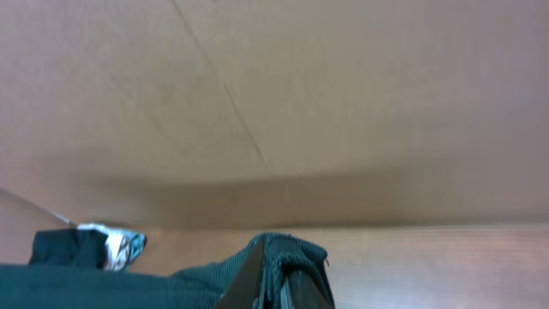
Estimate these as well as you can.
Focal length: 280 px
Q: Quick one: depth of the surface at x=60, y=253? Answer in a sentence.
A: From the viewpoint of this photo, the surface at x=60, y=253 is 74.1 centimetres away.
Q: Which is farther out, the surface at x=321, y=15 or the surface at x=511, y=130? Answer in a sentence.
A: When the surface at x=321, y=15 and the surface at x=511, y=130 are compared by camera distance, the farther is the surface at x=511, y=130.
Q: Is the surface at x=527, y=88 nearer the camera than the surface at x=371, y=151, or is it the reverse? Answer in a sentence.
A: Of the surface at x=527, y=88 and the surface at x=371, y=151, the one in front from the camera's view is the surface at x=527, y=88.
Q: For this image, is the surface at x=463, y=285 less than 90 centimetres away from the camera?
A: Yes
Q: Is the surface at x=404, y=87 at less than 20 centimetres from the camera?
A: No
